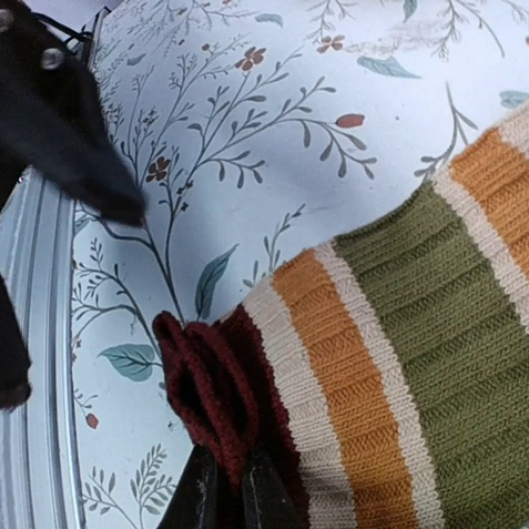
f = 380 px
1. Determine the lateral and vertical displacement of the end effector required to align it with the socks located at (424, 323) in the gripper frame. Answer in inches. No need to be exact.
right 2 / up 2
2. What depth would a depth sensor at the camera report for the socks located at (424, 323) in inches? No need to be exact. Number only.
3
